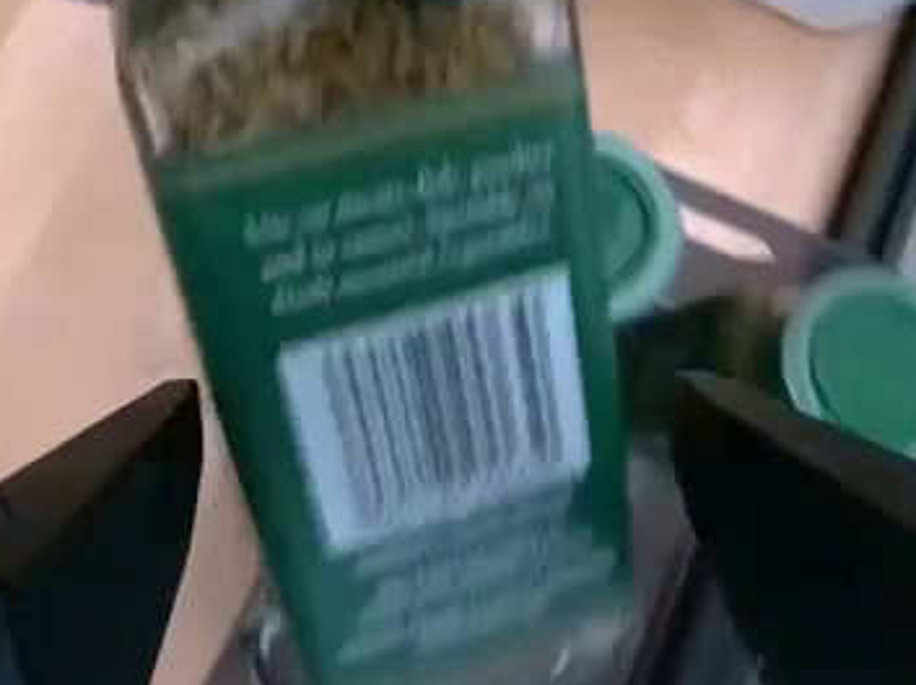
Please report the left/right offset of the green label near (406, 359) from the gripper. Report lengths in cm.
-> 0.5 cm to the left
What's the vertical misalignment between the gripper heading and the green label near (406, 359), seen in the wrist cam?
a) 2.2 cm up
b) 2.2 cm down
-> a
